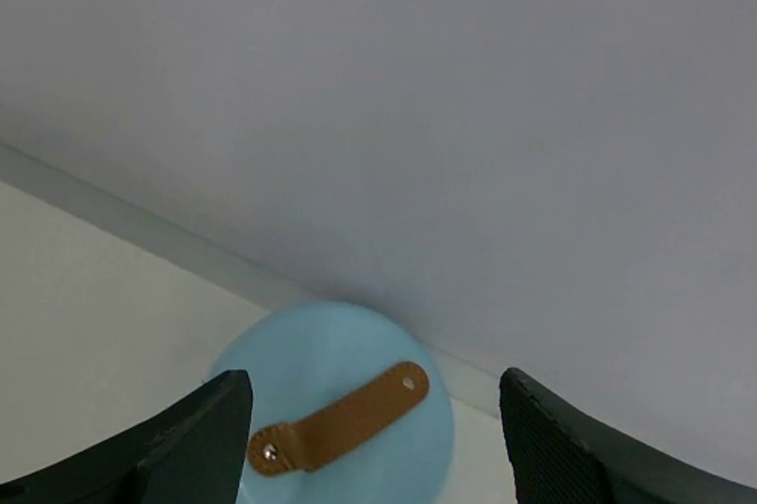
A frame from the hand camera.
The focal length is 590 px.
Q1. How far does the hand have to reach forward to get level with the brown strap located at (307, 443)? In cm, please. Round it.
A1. 2cm

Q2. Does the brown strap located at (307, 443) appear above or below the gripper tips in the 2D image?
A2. below

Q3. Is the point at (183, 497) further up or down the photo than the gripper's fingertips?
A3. down

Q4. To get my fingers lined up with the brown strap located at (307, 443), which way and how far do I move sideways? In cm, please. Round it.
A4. left by 2cm

